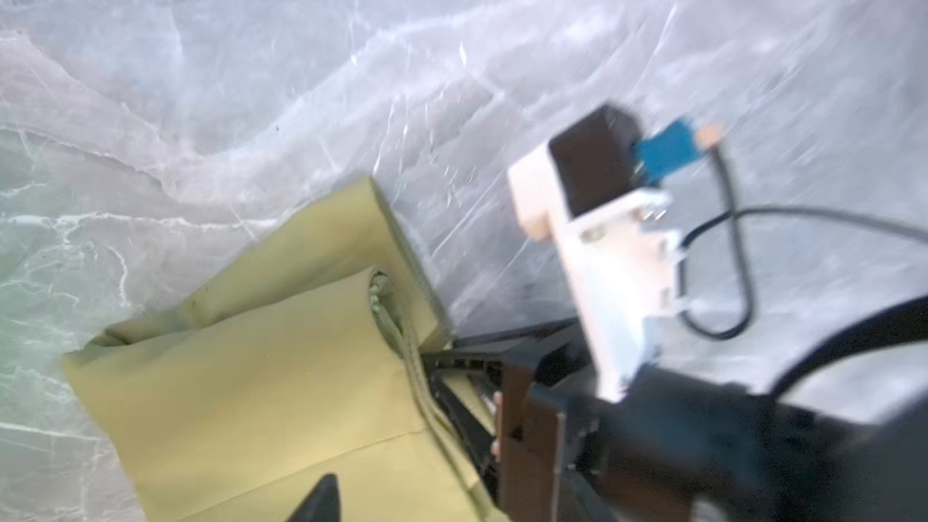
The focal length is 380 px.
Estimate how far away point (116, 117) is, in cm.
25.3
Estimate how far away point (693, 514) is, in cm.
11.1
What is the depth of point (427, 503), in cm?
20.2
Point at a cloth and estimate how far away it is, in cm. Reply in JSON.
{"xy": [243, 393], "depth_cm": 19.0}
